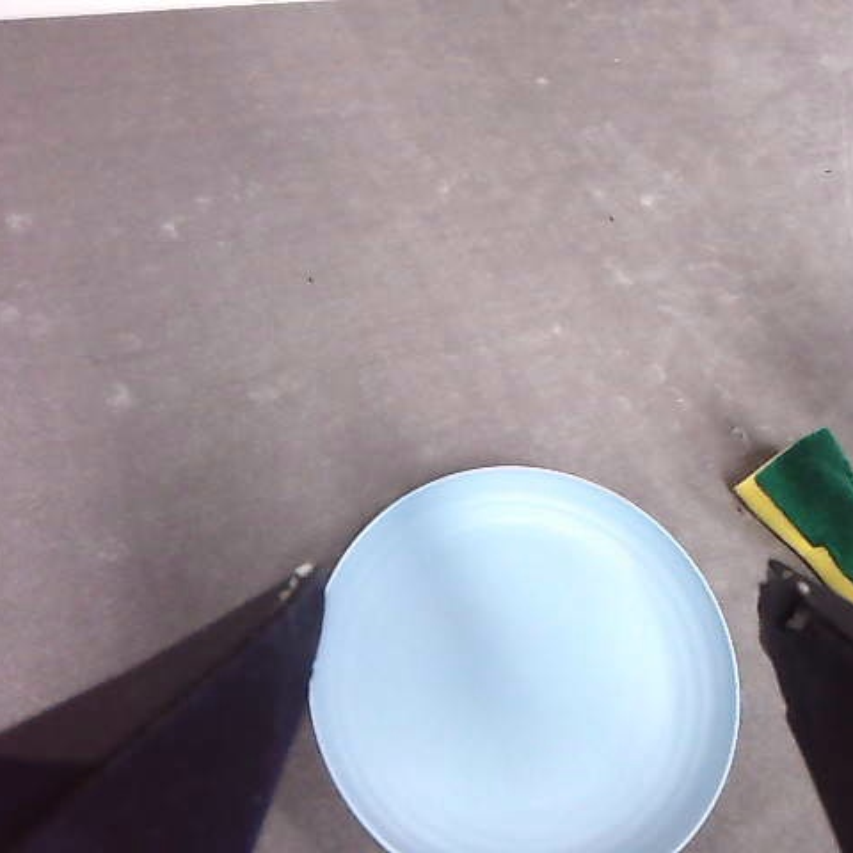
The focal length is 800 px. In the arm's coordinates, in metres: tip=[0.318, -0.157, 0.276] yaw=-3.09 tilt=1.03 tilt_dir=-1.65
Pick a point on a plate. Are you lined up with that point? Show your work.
Plate: pixel (521, 667)
Where the gripper would land if it went straight down: below the picture
Offset right in the picture ≈ 0.044 m
Offset up in the picture ≈ 0.090 m
Picture right, in the arm's axes = (cos(yaw), sin(yaw)) = (cos(-3.09), sin(-3.09)) = (-0.999, -0.052)
Picture up, in the arm's axes = (-sin(yaw), cos(yaw)) = (0.052, -0.999)
Move = offset right × picture right + offset up × picture up = 0.044 × (-0.999, -0.052) + 0.090 × (0.052, -0.999) = (-0.039, -0.092) m
New position = tip + move = (0.318, -0.157) + (-0.039, -0.092) = (0.279, -0.249) m
Distance to move = √((-0.039)² + (-0.092)²) = 0.100 m
Lined up (within 0.02 m)? 0.100 ≥ 0.02, so no
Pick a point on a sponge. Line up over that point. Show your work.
Sponge: pixel (845, 519)
Where the gripper would land if it went straight down: below the picture
Offset right in the picture ≈ 0.224 m
Offset up in the picture ≈ 0.179 m
Picture right, in the arm's axes = (cos(yaw), sin(yaw)) = (cos(-3.09), sin(-3.09)) = (-0.999, -0.052)
Picture up, in the arm's axes = (-sin(yaw), cos(yaw)) = (0.052, -0.999)
Move = offset right × picture right + offset up × picture up = 0.224 × (-0.999, -0.052) + 0.179 × (0.052, -0.999) = (-0.214, -0.190) m
New position = tip + move = (0.318, -0.157) + (-0.214, -0.190) = (0.104, -0.347) m
Distance to move = √((-0.214)² + (-0.190)²) = 0.286 m
Lined up before the move (within 0.02 m)? 0.286 ≥ 0.02, so no
